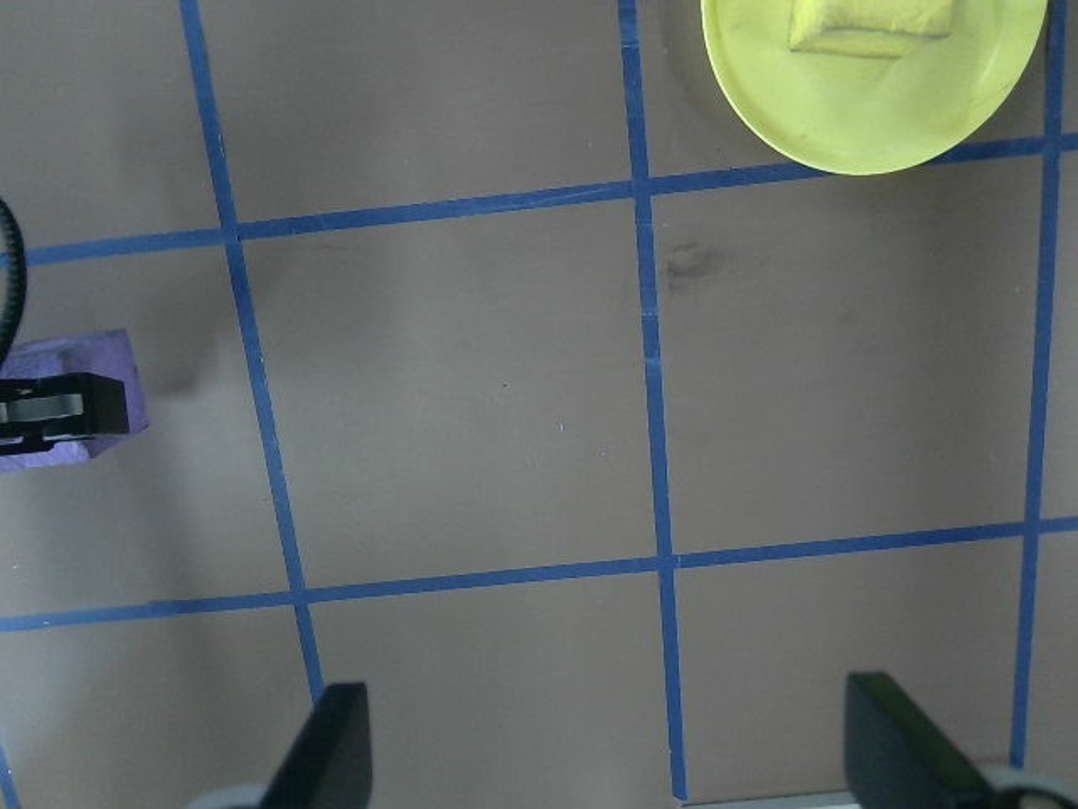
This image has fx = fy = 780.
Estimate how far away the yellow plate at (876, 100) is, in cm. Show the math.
Physical size ≈ 15.8 cm
Edge pixels: (721, 87), (1011, 87)
Size in pixels = 1011 - 721 = 290 px
Distance from the camera = focal length × physical size / size in pixels = 780 × 15.8 / 290 = 42.5 cm
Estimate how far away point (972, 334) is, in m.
0.477
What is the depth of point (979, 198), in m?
0.456
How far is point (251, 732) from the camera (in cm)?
55.2
